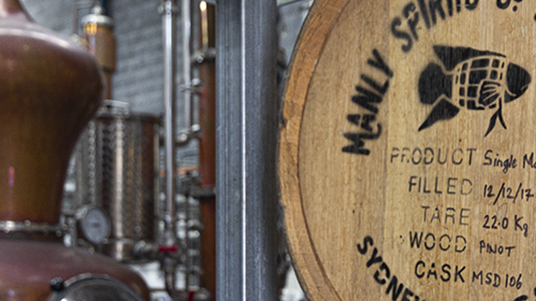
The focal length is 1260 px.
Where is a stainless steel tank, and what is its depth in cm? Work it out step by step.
Location: (118, 181)
Endpoints: (116, 258), (120, 103)
Apparent span = sqrt((120 - 116)^2 + (258 - 103)^2) = 155 px
Actual span ≈ 61.3 cm
Distance = focal length * actual span / apparent span = 1260 * 61.3 / 155 = 498.3 cm
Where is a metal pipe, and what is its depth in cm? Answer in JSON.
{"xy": [169, 114], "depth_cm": 456.6}
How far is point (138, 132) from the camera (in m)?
5.083
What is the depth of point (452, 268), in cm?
224.3
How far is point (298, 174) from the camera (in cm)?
245.2
